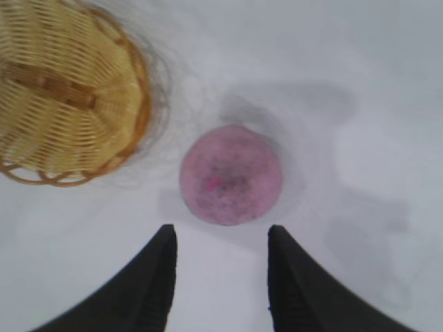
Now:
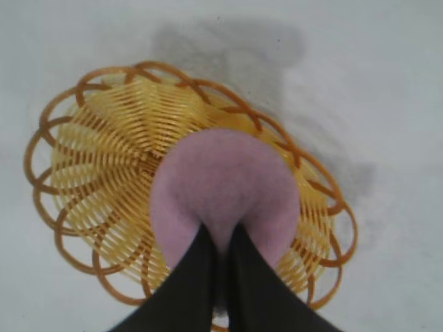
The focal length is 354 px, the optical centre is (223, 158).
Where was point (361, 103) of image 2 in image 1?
out of view
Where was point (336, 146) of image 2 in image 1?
[160, 29]
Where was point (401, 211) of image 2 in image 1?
[229, 74]
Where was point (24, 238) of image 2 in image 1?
out of view
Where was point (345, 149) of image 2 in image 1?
[168, 28]
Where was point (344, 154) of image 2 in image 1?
[168, 34]
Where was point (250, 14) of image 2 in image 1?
out of view
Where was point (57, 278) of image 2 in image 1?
out of view
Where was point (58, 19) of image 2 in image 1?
out of view
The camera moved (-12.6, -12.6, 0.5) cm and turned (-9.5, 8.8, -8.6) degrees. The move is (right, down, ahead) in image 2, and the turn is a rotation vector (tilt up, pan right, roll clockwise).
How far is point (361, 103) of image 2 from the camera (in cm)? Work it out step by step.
Same point in image 1: out of view, so can't triangulate
Depth ≈ 20.3 cm
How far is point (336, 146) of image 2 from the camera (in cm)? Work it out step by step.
Same point in image 1: (160, 29)
Lens distortion: small
With the camera's turn undone = (160, 29) rotated by (9.5, -8.8, 8.6) degrees = (122, -63)
Disparity in x = 122 - 336 = -214 px
Pixels from centre = 122 - 223 = -101 px
Depth = (focal length × move right - pixels from centre × move ahead) / disparity = (354 × (-12.6) - (-101) × 0.5) / (-214) = (-4460.4 - (-50.5)) / (-214) = -4409.9 / (-214) = 20.6 cm
